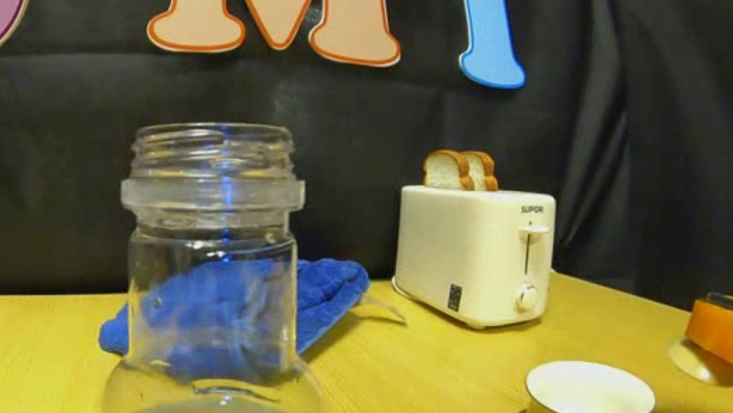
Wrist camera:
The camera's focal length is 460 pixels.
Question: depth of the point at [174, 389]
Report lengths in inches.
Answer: 3.2 inches

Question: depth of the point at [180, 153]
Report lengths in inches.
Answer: 3.2 inches

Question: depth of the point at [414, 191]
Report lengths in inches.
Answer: 22.4 inches

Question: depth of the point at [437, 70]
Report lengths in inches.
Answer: 24.4 inches

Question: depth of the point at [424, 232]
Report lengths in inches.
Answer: 21.5 inches

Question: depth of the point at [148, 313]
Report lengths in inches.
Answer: 3.3 inches

